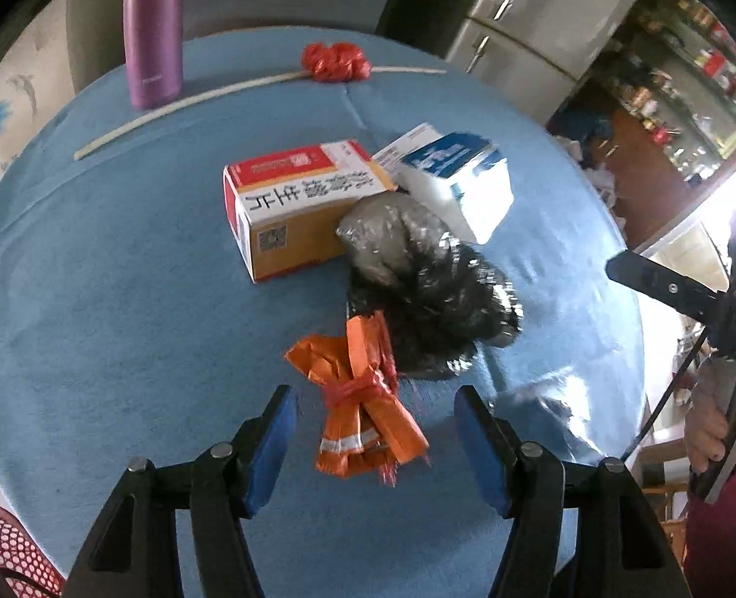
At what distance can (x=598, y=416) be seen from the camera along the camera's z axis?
7.18 inches

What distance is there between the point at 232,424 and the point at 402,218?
127 millimetres

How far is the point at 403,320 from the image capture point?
0.528 feet

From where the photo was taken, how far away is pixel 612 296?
0.859ft

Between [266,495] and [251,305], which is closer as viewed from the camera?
[266,495]

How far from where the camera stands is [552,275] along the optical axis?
23.3cm

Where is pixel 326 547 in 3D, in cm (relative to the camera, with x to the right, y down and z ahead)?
(-2.0, 11.4, 10.4)

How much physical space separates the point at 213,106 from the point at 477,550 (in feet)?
1.307

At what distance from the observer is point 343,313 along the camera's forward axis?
161 millimetres

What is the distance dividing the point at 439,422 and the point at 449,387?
0.069 feet

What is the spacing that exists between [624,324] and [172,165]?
1.502 feet

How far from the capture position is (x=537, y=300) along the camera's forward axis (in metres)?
0.211

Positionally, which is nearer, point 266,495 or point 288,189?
point 266,495

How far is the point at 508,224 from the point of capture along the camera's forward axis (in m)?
0.243

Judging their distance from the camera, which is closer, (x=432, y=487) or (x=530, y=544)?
(x=530, y=544)

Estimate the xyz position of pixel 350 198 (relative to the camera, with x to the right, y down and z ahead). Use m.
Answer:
(-0.009, -0.050, 0.146)

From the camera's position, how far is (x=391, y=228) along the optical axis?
0.471ft

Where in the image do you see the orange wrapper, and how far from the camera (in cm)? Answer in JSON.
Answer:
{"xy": [362, 399], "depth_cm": 11.2}
